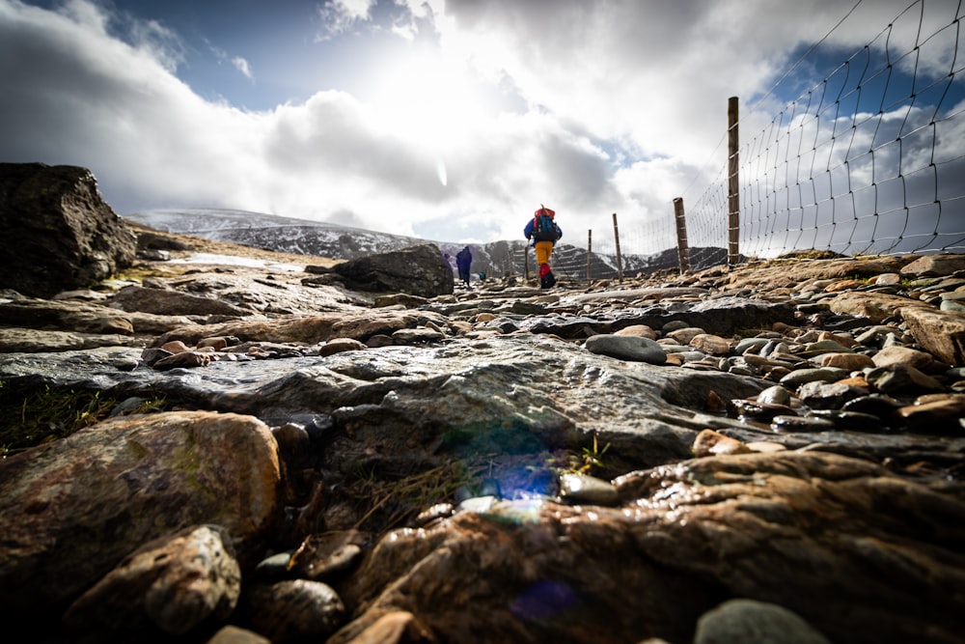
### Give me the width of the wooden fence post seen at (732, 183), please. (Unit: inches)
In reality, the wooden fence post seen at (732, 183) is 3.7 inches wide.

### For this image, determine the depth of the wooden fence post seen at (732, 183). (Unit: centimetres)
Looking through the camera, the wooden fence post seen at (732, 183) is about 347.8 centimetres away.

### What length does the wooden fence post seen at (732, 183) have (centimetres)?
The longest visible dimension of the wooden fence post seen at (732, 183) is 135.1 centimetres.

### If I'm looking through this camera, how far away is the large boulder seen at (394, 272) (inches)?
The large boulder seen at (394, 272) sits 172.3 inches from the camera.

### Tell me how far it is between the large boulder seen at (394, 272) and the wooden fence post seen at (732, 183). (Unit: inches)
The wooden fence post seen at (732, 183) lies at a distance from the large boulder seen at (394, 272) of about 121.9 inches.

